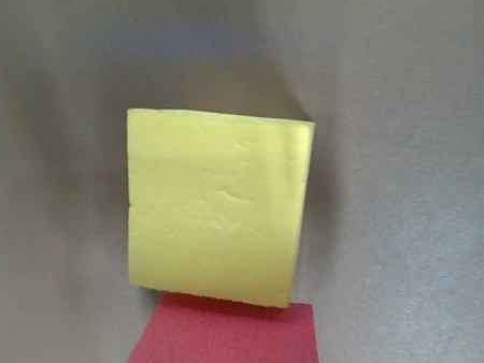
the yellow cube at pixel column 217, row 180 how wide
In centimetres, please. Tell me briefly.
Somewhere near 5.9 centimeters.
